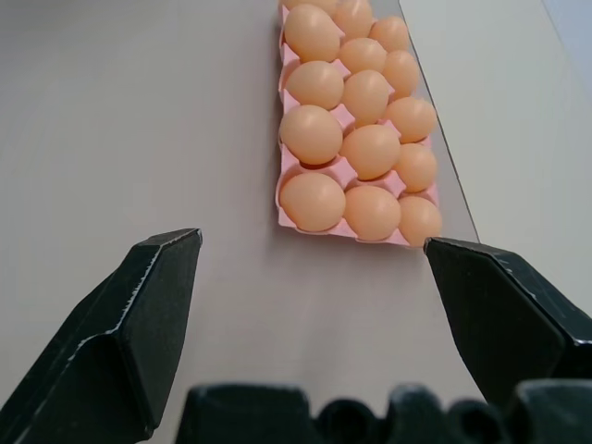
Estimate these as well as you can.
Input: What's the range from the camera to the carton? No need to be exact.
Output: 10 inches.
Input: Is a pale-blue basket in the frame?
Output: No.
